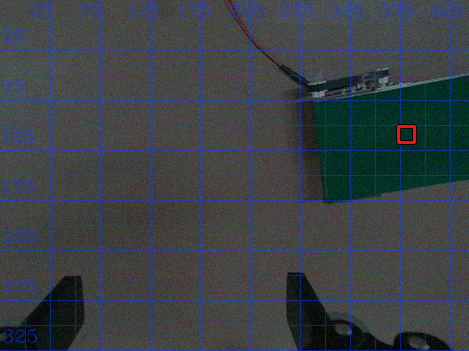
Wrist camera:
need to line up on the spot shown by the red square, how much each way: 28.5 centimeters right and 5.8 centimeters up in the gripper frame.
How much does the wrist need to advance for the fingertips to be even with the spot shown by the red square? Close to 32.2 centimeters.
